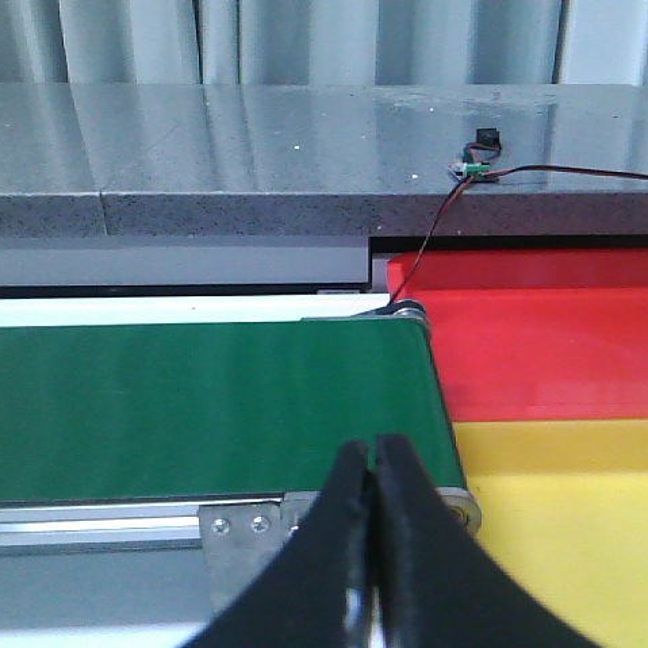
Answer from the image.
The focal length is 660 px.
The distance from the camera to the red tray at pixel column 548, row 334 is 0.534 meters.
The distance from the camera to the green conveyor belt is 0.322 meters.
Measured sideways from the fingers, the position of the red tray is 0.139 meters right.
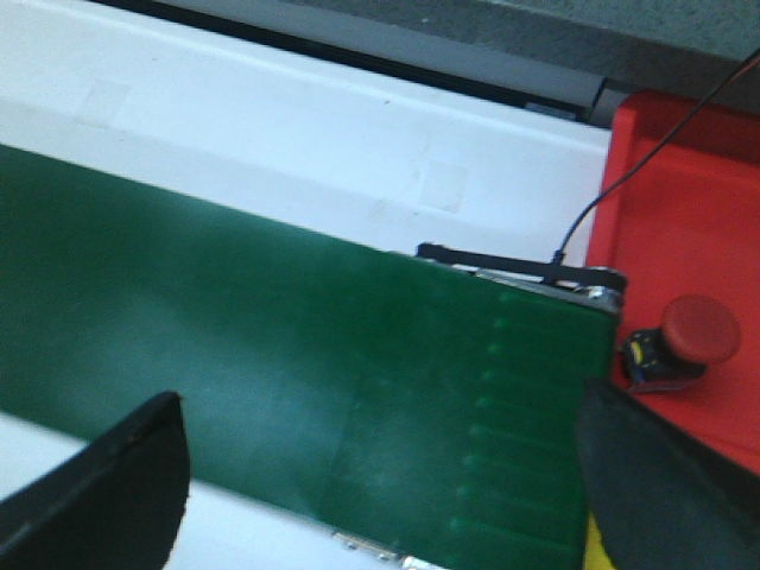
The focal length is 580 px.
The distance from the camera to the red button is 0.296 meters.
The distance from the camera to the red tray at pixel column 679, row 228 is 0.409 meters.
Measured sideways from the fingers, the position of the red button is 0.159 meters right.
